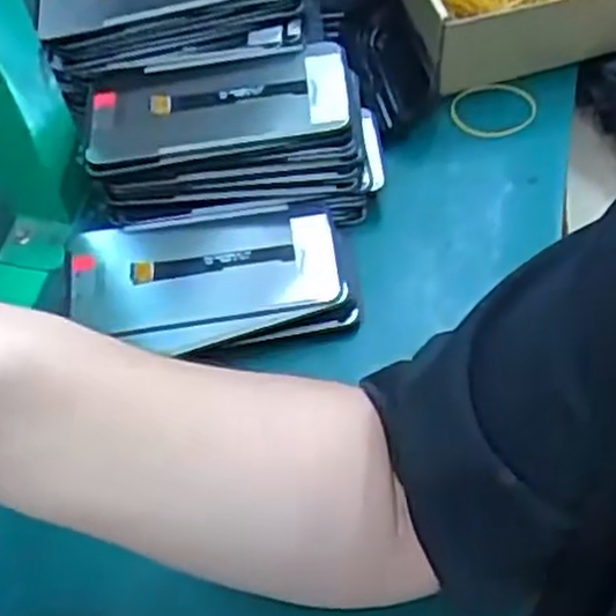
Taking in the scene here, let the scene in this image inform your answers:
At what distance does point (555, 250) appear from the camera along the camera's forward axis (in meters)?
0.34

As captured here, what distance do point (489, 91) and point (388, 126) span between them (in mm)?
90

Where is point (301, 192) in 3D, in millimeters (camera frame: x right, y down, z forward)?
(-4, -71, 525)

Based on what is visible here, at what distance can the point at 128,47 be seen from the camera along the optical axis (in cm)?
54.0

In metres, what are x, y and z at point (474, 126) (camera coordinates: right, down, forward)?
(0.118, -0.129, 0.592)

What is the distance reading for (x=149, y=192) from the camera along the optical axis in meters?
0.53

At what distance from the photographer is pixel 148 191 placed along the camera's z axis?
52.6 centimetres

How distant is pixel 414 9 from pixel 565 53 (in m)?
0.13

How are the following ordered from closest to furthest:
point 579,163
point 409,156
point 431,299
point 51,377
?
1. point 51,377
2. point 431,299
3. point 409,156
4. point 579,163

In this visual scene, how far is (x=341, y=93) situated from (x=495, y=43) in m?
0.14

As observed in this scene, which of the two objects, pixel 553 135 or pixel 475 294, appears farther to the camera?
pixel 553 135

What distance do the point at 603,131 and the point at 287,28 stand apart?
269 mm

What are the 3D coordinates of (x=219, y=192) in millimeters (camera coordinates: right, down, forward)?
(-54, -71, 526)

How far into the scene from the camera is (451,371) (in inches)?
12.71

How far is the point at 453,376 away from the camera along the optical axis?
1.055ft

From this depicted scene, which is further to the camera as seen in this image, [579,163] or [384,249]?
[579,163]

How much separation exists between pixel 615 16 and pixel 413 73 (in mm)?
157

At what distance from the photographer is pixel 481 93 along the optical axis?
0.61 metres

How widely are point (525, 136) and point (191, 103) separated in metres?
0.23

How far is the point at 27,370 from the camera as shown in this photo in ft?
0.76

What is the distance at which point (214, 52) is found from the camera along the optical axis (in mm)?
541

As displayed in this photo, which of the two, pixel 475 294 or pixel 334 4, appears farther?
pixel 334 4

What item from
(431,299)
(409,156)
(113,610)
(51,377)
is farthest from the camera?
(409,156)
